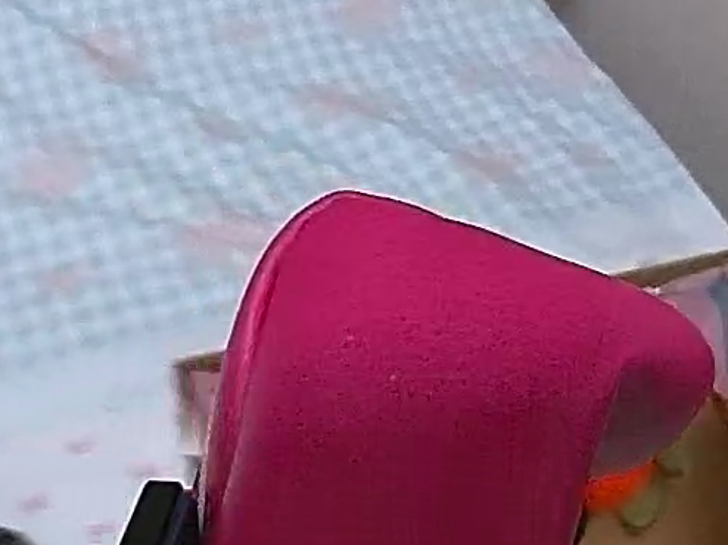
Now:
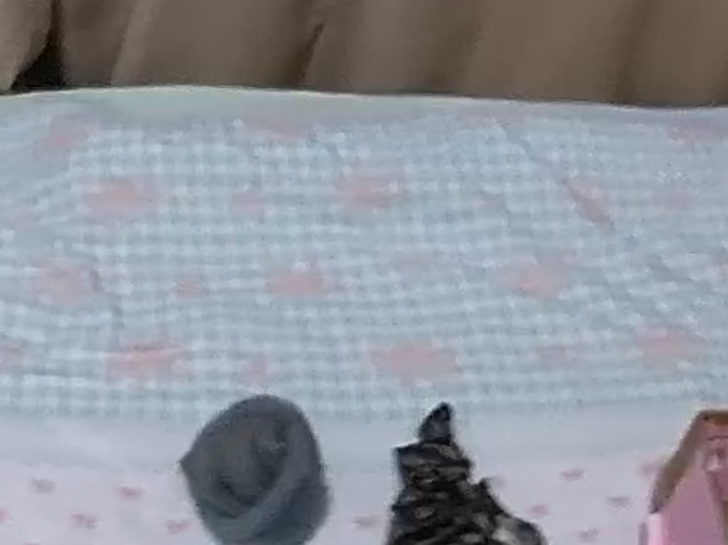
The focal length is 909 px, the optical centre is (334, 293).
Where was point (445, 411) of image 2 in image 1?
out of view
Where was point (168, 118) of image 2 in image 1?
out of view
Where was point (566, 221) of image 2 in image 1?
[87, 91]
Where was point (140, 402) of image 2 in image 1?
out of view
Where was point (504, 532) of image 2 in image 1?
out of view
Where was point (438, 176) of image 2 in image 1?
out of view
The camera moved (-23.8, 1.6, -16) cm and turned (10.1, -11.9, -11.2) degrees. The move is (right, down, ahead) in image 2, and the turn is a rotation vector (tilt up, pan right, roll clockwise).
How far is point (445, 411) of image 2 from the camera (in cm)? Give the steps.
Same point in image 1: out of view, so can't triangulate
Estimated depth ≈ 65.9 cm
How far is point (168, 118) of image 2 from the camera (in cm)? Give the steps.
Same point in image 1: out of view, so can't triangulate
Estimated depth ≈ 83.9 cm
